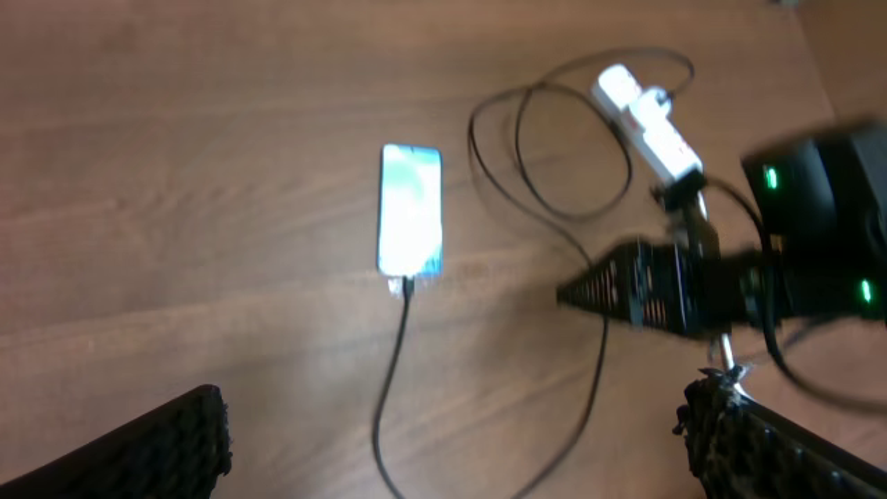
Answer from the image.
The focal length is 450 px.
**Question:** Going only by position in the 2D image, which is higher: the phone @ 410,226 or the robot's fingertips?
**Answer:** The phone @ 410,226

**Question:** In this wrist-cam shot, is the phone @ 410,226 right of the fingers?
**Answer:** Nope

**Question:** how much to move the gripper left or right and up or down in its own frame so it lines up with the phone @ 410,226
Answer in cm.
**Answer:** Left 4.0 centimetres / down 13.9 centimetres

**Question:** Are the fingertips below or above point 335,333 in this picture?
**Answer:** Below

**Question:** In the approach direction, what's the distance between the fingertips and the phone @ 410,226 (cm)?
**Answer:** ~42.5 centimetres

